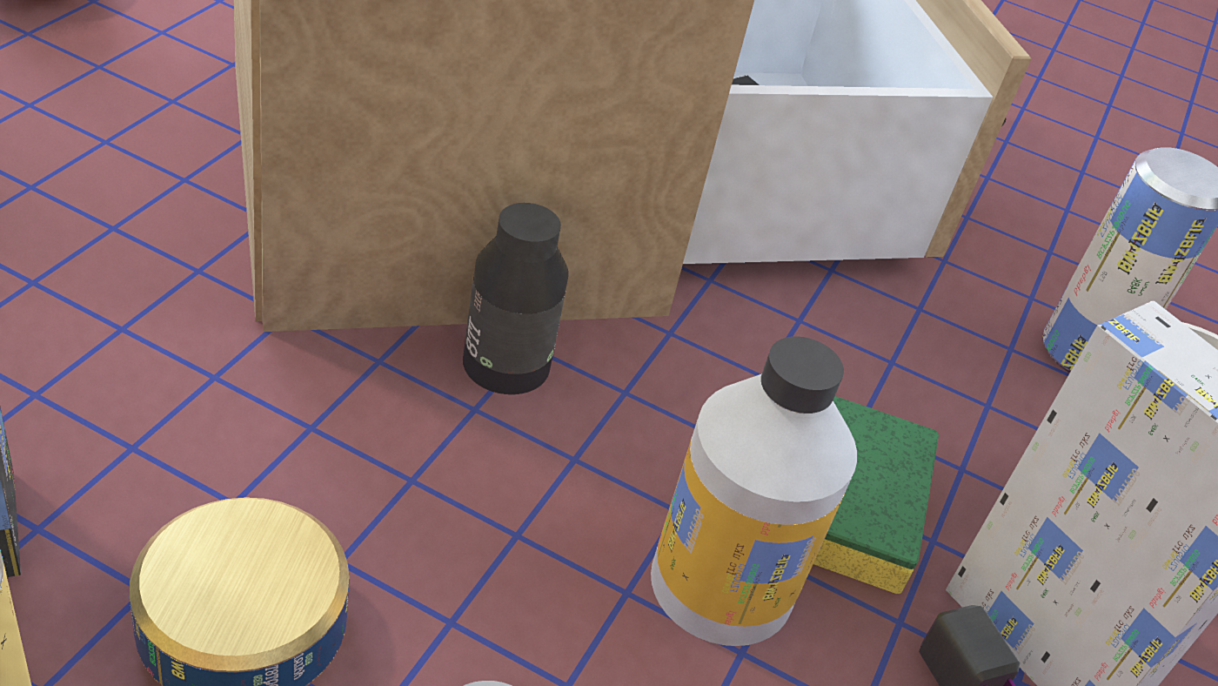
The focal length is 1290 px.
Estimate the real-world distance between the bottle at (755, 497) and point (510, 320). Roughly 17.6 cm
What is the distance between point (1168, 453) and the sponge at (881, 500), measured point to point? Roughly 15.4 cm
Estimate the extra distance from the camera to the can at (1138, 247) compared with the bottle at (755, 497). Roughly 18.2 cm
